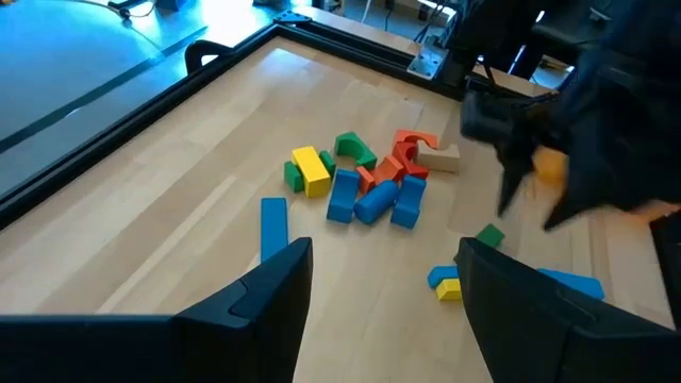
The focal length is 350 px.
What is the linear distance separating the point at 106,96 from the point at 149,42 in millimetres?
636

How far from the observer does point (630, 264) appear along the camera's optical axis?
44.6 cm

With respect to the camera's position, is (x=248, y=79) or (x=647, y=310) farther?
(x=248, y=79)

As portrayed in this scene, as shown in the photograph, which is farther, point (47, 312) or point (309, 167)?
point (309, 167)

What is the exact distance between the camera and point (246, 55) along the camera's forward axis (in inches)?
24.92

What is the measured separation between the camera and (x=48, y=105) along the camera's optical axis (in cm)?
179.3

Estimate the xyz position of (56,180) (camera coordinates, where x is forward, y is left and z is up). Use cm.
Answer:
(38.9, 32.8, 1.7)

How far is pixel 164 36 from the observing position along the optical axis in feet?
7.860

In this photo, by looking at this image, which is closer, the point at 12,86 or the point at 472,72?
the point at 472,72

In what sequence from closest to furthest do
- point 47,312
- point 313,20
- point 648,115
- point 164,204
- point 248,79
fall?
point 648,115, point 47,312, point 164,204, point 248,79, point 313,20

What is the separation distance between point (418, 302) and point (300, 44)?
0.558 meters

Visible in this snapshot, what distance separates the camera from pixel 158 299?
332mm

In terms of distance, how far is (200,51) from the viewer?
0.583 meters

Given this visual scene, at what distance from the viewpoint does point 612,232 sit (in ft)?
1.572

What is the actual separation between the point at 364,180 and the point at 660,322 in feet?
1.255

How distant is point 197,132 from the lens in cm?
48.8

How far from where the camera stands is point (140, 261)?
35.4cm

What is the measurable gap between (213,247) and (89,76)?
224.4cm

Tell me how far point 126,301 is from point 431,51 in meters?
0.666

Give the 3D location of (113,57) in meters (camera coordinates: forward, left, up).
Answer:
(2.143, 1.449, 0.861)

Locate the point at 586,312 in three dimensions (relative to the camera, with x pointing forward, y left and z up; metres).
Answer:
(0.061, -0.043, -0.021)

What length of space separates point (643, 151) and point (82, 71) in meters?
2.598

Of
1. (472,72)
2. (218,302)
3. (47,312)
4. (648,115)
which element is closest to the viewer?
(218,302)
